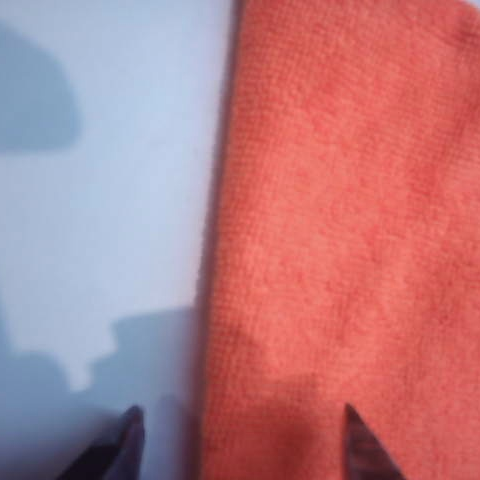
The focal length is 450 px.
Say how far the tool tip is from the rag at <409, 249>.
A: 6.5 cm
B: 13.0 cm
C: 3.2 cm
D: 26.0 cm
A
